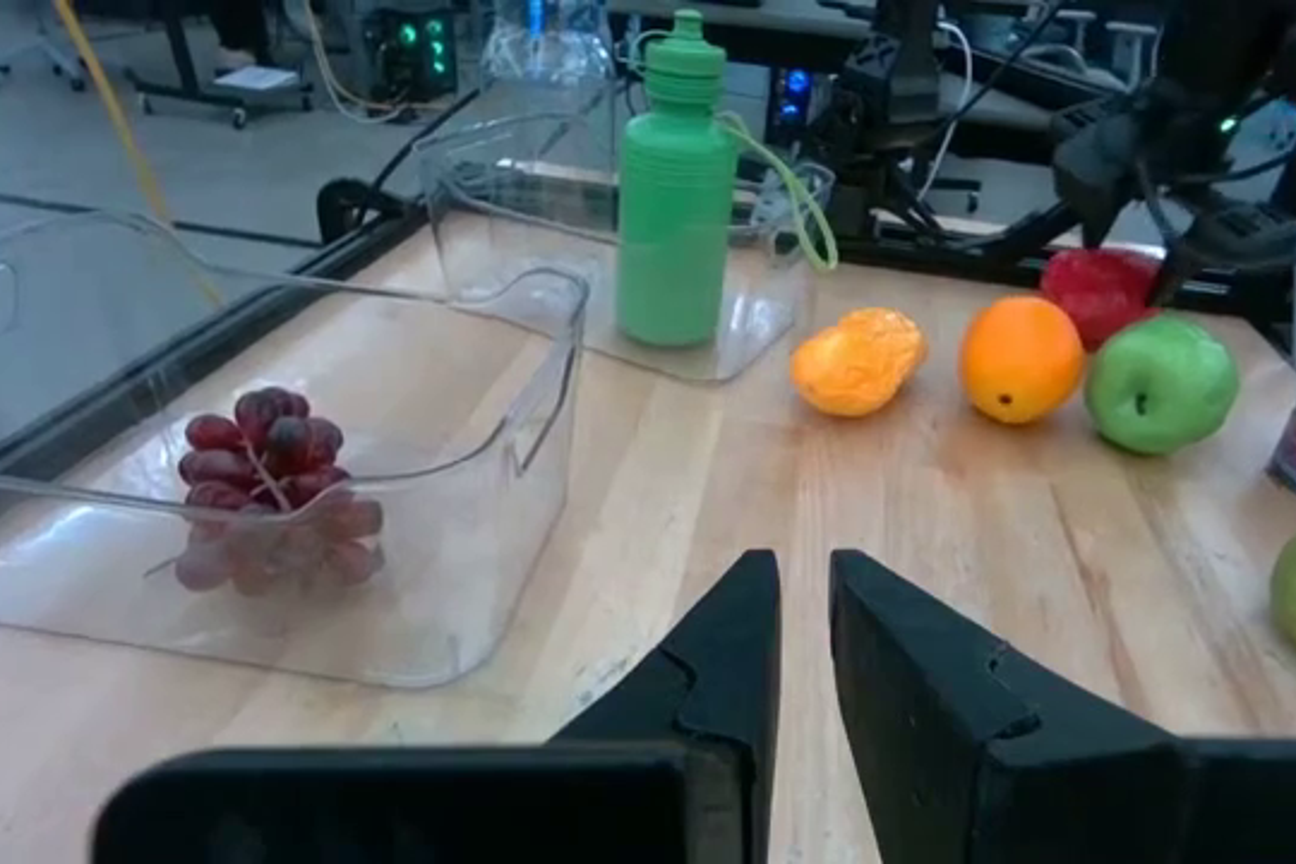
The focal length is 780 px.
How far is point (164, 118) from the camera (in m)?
3.54
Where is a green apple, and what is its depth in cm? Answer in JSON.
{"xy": [1162, 385], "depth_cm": 42.6}
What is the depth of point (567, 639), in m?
0.31
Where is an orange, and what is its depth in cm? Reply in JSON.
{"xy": [1023, 351], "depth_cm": 44.3}
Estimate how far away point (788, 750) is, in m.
0.28
